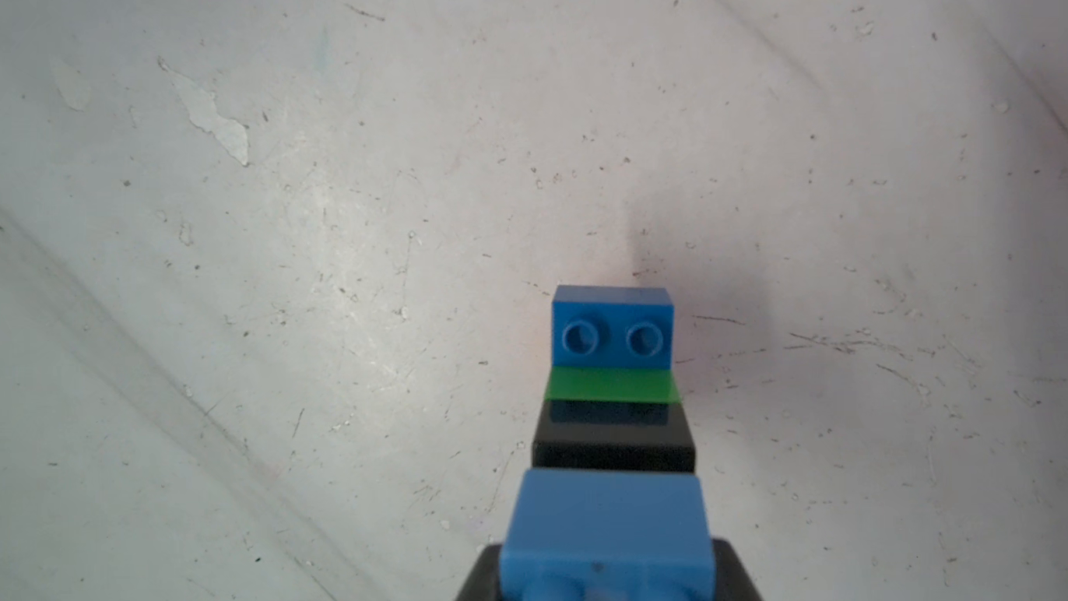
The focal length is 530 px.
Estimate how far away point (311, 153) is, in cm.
18.2
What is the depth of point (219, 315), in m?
0.194
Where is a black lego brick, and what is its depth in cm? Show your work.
Pixel: (591, 435)
Opposite edges: (536, 433), (691, 438)
Size in the image = √((691 − 536)² + (438 − 433)²) = 155 px
Physical size ≈ 3.2 cm
Depth = focal length × physical size ÷ size in the image = 530 × 3.2 ÷ 155 = 10.9 cm
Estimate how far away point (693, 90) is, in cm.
17.8
